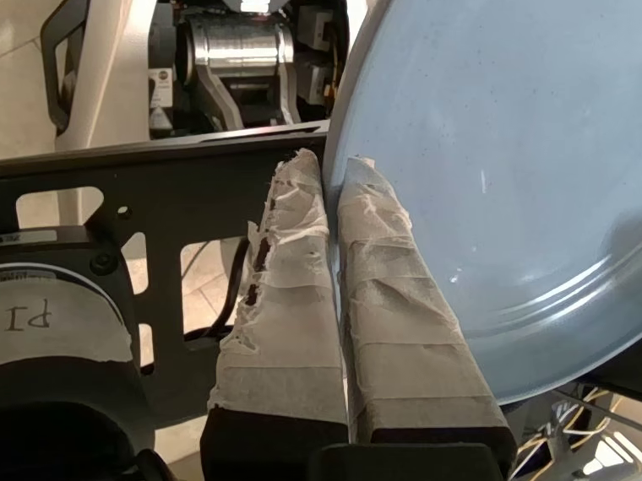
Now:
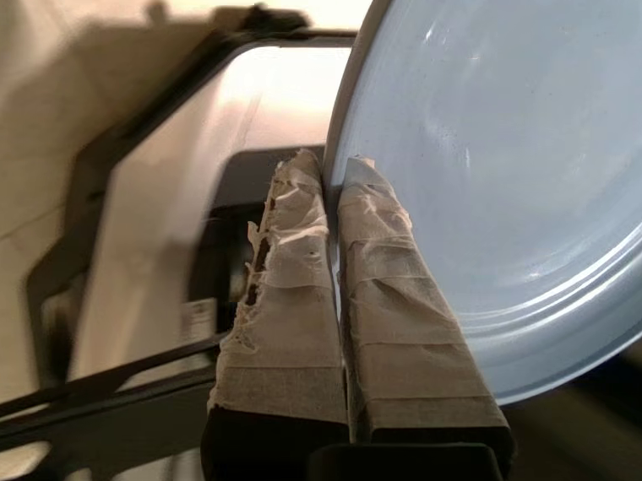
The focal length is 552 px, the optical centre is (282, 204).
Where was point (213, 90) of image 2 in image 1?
out of view
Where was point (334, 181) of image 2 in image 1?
on the gripper
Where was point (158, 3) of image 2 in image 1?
out of view
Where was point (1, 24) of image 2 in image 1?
out of view
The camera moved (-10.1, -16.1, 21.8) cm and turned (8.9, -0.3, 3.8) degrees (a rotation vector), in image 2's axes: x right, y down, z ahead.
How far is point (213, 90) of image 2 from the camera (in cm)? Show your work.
In image 1: out of view, so can't triangulate
Depth by eye ≈ 44.6 cm
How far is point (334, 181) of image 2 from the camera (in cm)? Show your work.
In image 1: it moves with the camera, so can't triangulate
Depth by eye ≈ 13.6 cm
